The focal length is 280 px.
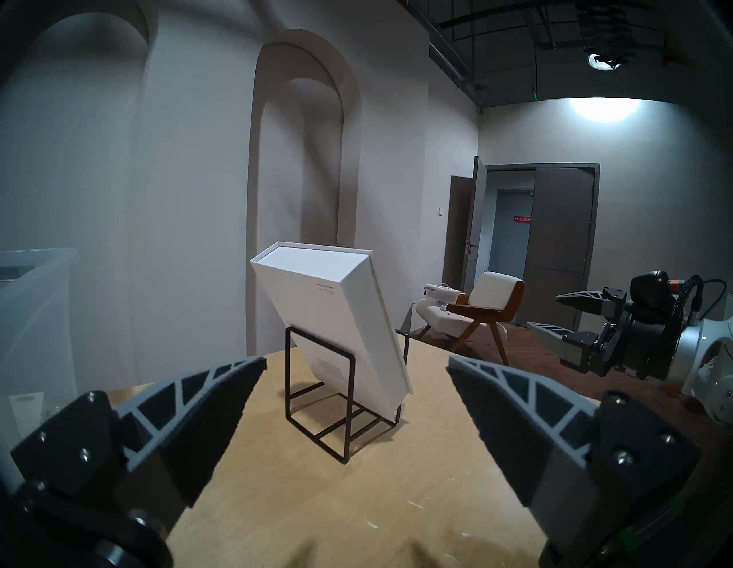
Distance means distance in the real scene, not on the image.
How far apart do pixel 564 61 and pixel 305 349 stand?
5482 millimetres

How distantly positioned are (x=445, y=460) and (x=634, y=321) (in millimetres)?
273

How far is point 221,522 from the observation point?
215 millimetres

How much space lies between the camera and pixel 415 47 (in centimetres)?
211.6

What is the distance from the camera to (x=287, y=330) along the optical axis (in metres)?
0.364

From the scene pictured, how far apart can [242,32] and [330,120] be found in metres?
0.812

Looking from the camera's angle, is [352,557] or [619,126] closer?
[352,557]

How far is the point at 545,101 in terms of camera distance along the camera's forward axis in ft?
10.345

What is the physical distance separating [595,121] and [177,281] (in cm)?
445.4

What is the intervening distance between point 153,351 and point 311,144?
4.878 feet

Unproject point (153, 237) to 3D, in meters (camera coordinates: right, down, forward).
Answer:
(-0.850, -0.184, 1.045)

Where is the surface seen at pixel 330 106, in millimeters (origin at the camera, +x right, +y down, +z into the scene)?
(-214, -1209, 1818)

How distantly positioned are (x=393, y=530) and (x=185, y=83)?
1.533m

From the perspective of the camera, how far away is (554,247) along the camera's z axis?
127.00 inches

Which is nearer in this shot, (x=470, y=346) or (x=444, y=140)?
(x=470, y=346)

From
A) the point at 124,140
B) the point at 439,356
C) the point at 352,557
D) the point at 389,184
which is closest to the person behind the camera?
the point at 352,557

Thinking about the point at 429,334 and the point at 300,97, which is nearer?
the point at 300,97

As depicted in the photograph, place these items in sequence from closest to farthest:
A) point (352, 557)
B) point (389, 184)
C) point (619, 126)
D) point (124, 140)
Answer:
point (352, 557), point (124, 140), point (389, 184), point (619, 126)

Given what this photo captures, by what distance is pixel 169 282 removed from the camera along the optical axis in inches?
44.09

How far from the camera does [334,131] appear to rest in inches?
74.15

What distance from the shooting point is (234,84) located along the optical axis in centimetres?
115.8

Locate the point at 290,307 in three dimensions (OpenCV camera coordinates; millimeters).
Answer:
(-84, 30, 329)

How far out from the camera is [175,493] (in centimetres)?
6.0
